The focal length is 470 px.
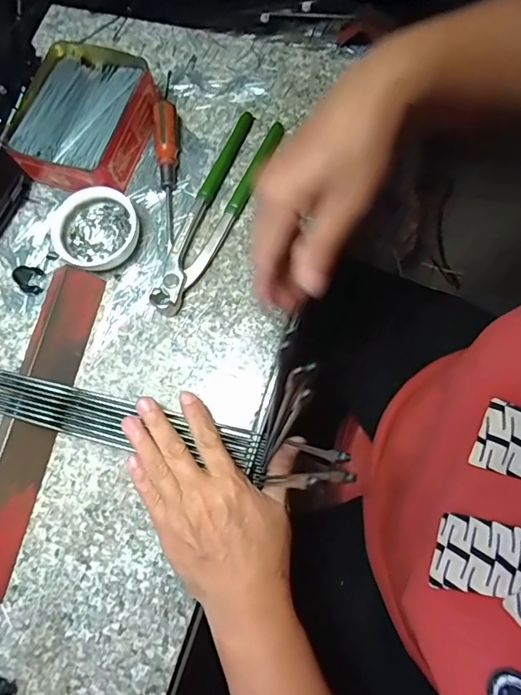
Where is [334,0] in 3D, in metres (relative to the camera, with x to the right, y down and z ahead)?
(0.071, -0.335, 0.457)

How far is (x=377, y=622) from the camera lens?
1.541 ft

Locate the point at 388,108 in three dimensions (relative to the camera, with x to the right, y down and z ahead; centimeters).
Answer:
(7.1, -13.3, 26.4)

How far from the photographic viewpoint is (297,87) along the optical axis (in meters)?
0.45

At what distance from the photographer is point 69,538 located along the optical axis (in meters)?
0.36

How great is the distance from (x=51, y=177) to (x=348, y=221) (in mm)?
285

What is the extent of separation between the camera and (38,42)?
500mm

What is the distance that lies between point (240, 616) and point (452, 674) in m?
0.12

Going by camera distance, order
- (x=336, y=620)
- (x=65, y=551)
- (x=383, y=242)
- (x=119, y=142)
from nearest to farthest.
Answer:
(x=65, y=551) < (x=119, y=142) < (x=336, y=620) < (x=383, y=242)

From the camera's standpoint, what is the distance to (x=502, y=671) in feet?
0.74

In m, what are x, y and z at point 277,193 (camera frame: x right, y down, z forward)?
(0.010, -0.088, 0.272)

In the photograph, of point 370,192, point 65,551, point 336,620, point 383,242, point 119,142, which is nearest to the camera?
point 370,192

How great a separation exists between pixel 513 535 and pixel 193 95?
0.45 m

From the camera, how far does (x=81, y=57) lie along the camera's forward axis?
43.8 centimetres

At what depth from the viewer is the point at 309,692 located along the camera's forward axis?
28.9 centimetres

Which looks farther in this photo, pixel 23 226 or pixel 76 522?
pixel 23 226

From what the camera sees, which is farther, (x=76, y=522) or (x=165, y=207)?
(x=165, y=207)

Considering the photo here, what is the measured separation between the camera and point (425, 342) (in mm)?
498

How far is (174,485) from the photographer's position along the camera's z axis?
33.2 cm

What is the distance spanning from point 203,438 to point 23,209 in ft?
0.94

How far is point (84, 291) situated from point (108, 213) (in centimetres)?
7.4

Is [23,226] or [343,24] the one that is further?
[343,24]

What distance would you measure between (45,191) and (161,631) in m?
0.39
